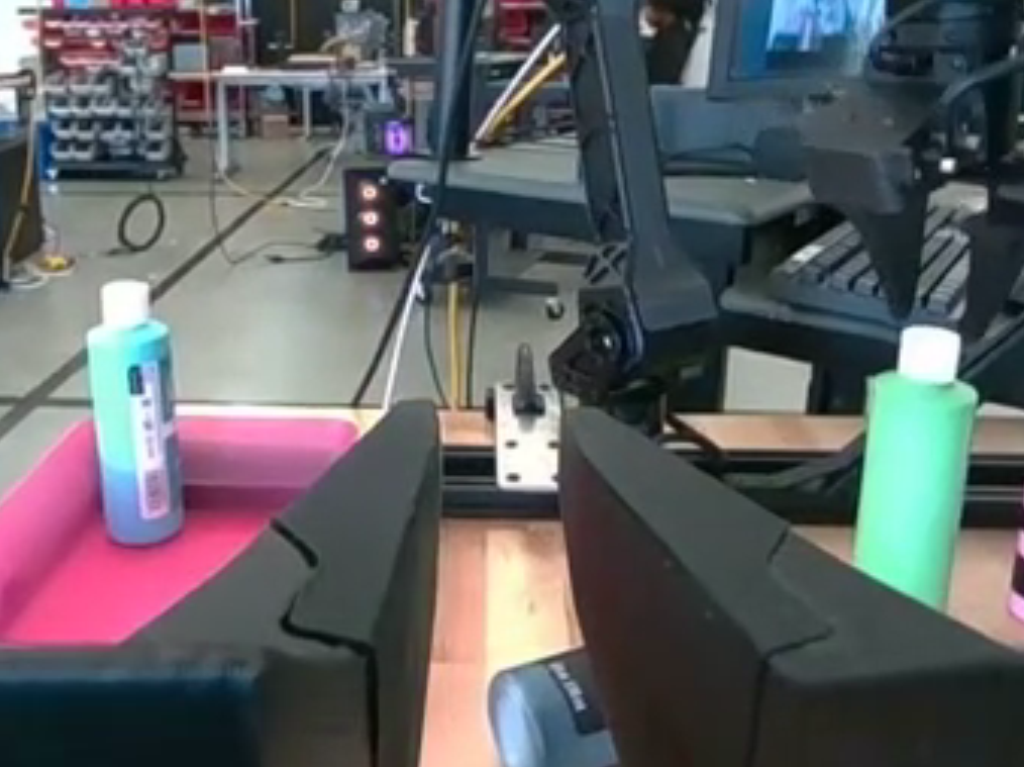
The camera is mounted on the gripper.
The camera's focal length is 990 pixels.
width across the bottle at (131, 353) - 1.8 inches.
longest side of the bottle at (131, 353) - 6.5 inches.
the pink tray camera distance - 22.0 inches.
